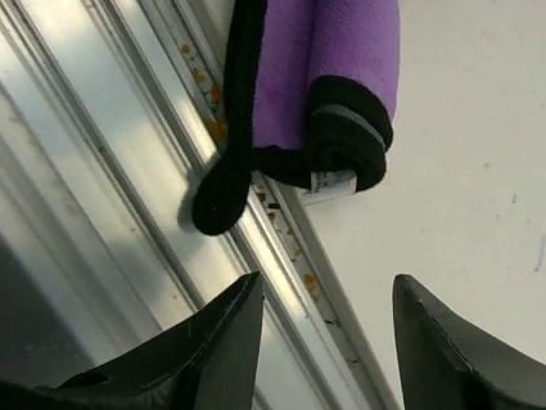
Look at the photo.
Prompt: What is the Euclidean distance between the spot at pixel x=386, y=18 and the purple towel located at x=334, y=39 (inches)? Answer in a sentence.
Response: In the real scene, the spot at pixel x=386, y=18 and the purple towel located at x=334, y=39 are separated by 1.0 inches, point to point.

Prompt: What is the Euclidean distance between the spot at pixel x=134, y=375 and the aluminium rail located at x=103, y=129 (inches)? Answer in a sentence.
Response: In the real scene, the spot at pixel x=134, y=375 and the aluminium rail located at x=103, y=129 are separated by 5.8 inches, point to point.

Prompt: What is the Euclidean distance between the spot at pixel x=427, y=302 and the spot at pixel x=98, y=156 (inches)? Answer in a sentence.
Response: In the real scene, the spot at pixel x=427, y=302 and the spot at pixel x=98, y=156 are separated by 5.7 inches, point to point.

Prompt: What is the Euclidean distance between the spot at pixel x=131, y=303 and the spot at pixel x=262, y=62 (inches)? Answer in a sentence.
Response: In the real scene, the spot at pixel x=131, y=303 and the spot at pixel x=262, y=62 are separated by 4.4 inches, point to point.

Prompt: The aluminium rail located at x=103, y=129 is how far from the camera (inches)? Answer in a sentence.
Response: In camera coordinates, the aluminium rail located at x=103, y=129 has a depth of 8.1 inches.

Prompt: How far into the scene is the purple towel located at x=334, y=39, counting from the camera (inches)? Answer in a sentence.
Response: In camera coordinates, the purple towel located at x=334, y=39 has a depth of 7.8 inches.

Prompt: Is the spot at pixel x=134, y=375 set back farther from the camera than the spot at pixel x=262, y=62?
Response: No

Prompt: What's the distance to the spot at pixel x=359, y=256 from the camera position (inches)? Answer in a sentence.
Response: In this image, the depth of the spot at pixel x=359, y=256 is roughly 10.1 inches.

